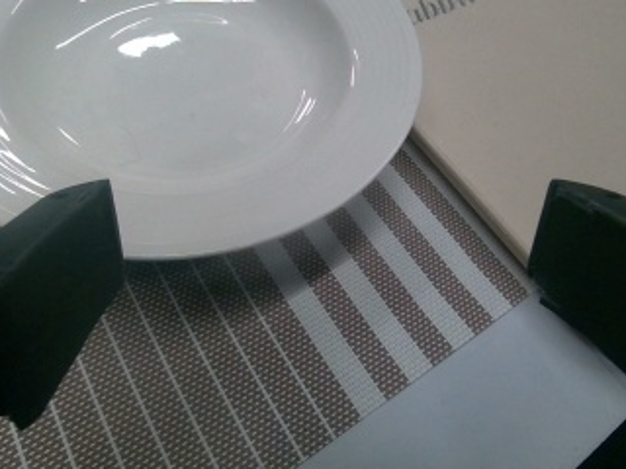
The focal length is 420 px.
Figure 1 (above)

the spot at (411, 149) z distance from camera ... 0.21 metres.
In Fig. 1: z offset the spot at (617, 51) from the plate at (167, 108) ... 0.06 metres.
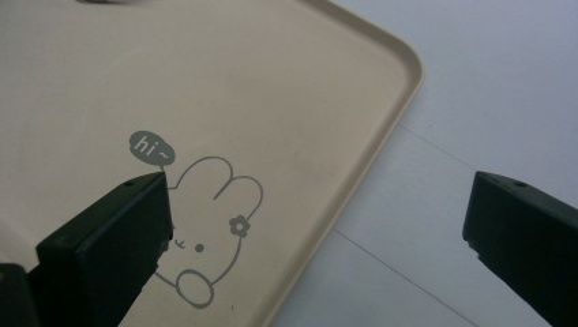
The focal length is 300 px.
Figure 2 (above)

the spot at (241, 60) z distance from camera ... 0.22 metres.
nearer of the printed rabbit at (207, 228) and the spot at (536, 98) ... The printed rabbit at (207, 228).
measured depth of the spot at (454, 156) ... 0.21 metres.
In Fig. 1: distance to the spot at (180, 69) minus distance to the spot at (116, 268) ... 0.12 metres.
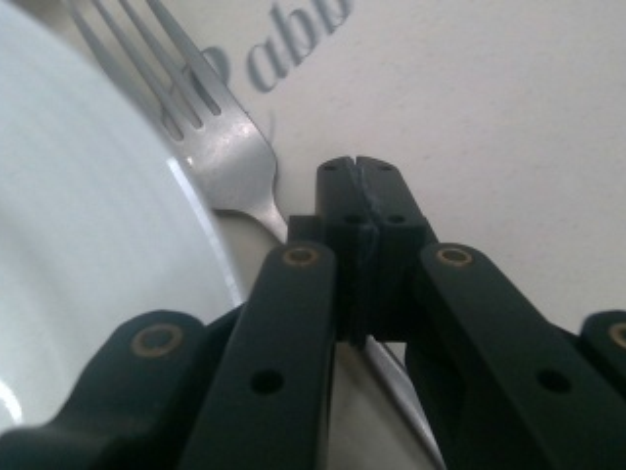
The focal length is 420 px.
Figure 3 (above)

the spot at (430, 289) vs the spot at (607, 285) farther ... The spot at (607, 285).
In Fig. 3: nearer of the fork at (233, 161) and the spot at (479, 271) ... The spot at (479, 271).
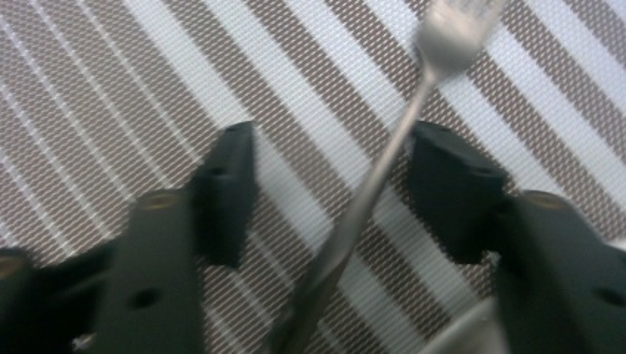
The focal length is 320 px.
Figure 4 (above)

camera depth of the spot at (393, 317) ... 0.10 metres.
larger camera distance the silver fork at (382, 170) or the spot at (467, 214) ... The silver fork at (382, 170).
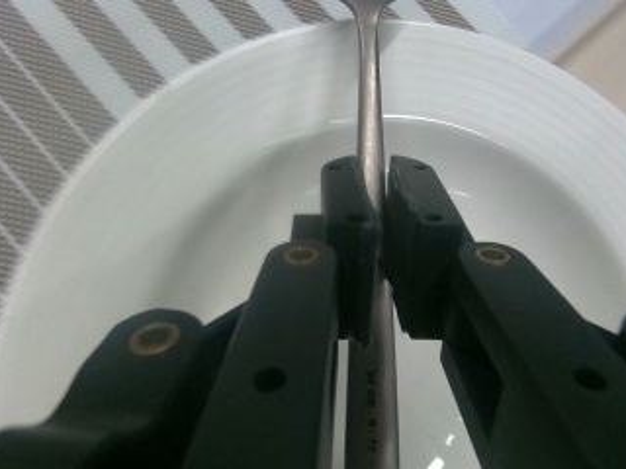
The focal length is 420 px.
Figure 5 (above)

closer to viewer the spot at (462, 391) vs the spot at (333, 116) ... The spot at (462, 391).
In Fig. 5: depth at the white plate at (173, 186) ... 0.12 metres.
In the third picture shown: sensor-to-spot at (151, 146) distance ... 0.08 metres.
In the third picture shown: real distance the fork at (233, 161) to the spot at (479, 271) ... 0.07 metres.
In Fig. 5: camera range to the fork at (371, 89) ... 0.11 metres.
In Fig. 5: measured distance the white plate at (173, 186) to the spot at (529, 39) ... 0.16 metres.
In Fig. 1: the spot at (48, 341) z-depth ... 0.06 metres.
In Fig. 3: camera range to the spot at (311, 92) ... 0.12 metres.
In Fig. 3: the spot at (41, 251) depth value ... 0.08 metres.
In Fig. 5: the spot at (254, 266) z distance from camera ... 0.14 metres.
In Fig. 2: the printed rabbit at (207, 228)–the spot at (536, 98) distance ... 0.27 metres.
